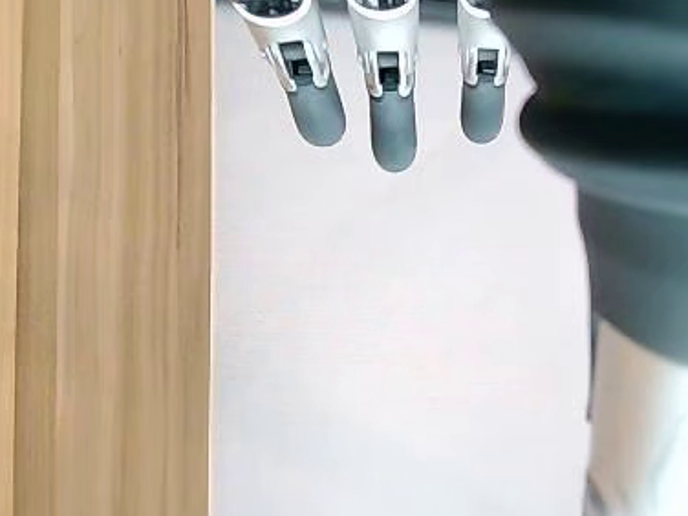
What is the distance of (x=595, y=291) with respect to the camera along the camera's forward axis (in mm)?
72

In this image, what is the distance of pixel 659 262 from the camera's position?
0.056 m

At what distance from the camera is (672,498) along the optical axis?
0.238ft

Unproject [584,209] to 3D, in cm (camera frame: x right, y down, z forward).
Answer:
(2.9, -0.6, 6.3)

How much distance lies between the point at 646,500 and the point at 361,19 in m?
0.111

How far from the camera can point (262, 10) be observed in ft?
0.416

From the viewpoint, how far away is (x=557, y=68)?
52 millimetres

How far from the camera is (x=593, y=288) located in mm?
75

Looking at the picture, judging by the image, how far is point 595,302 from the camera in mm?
75

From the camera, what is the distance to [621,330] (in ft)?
0.216

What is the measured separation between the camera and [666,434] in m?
0.066

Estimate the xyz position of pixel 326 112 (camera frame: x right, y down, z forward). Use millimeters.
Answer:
(-5, -46, 174)

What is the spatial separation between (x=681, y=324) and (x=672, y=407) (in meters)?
0.012

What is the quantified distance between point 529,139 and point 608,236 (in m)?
0.019

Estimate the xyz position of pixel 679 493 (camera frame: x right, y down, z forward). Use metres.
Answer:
(0.046, 0.032, 0.071)
